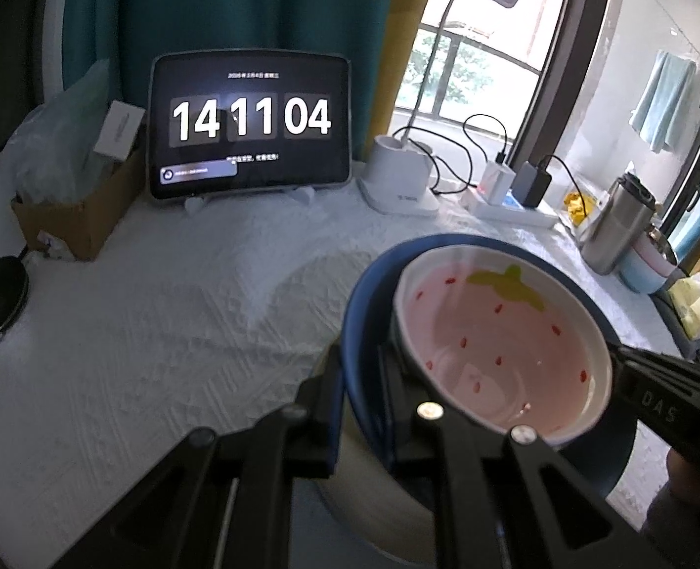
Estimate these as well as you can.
Input: From where this photo was taken, how far away is pixel (327, 122)?
(a) 129 millimeters
(b) 333 millimeters
(c) 207 millimeters
Output: b
Input: Taking 100 millimeters as the threshold, is pixel (299, 49) beyond it from the camera?
(a) Yes
(b) No
Output: a
Input: In this image, which is closer: pixel (204, 100) or pixel (120, 305)?
(a) pixel (204, 100)
(b) pixel (120, 305)
Output: b
Input: Estimate how far from the lens pixel (285, 285) is.
(a) 76 millimeters
(b) 139 millimeters
(c) 465 millimeters
(d) 254 millimeters
Output: d
